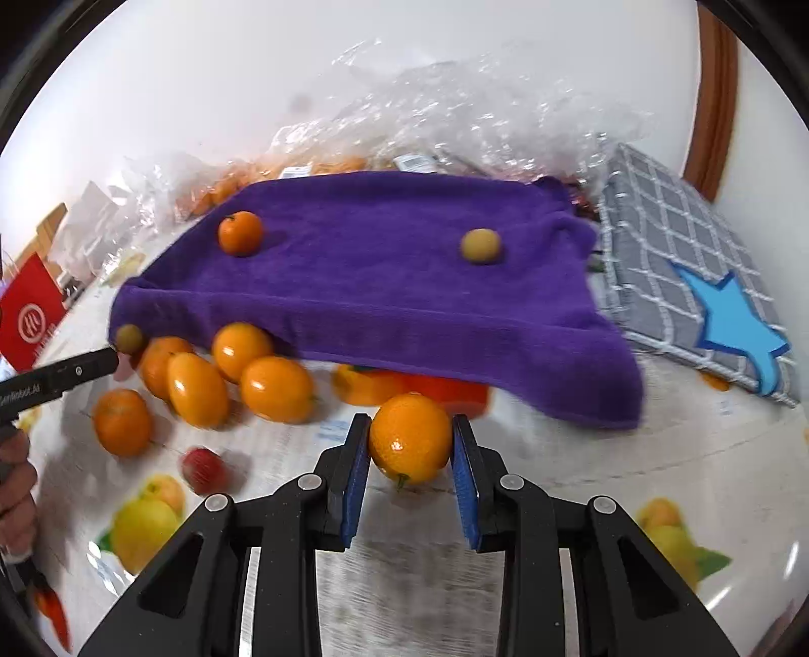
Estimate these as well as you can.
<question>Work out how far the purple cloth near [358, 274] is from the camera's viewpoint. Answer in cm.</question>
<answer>roughly 21.6 centimetres</answer>
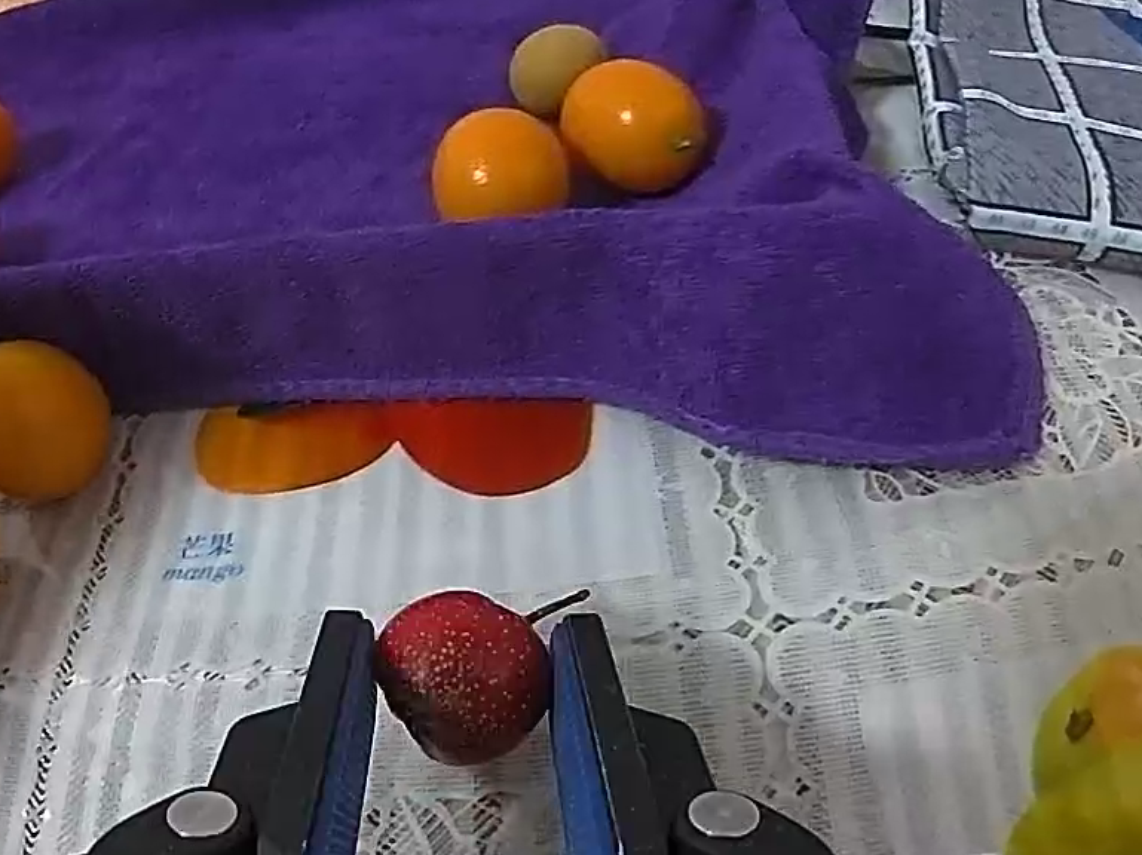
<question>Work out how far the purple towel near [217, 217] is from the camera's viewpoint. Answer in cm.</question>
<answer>roughly 24.3 centimetres</answer>
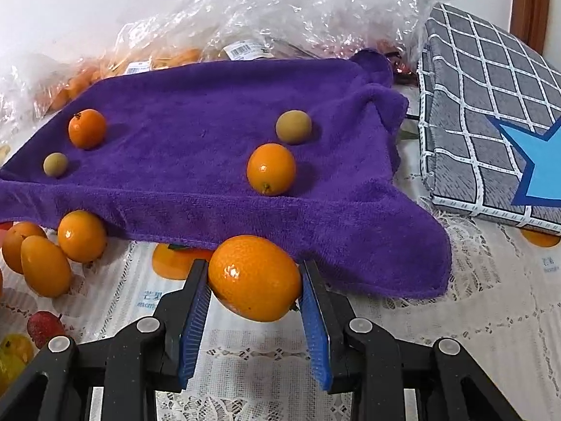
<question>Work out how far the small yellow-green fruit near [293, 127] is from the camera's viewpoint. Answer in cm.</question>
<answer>roughly 22.1 centimetres</answer>
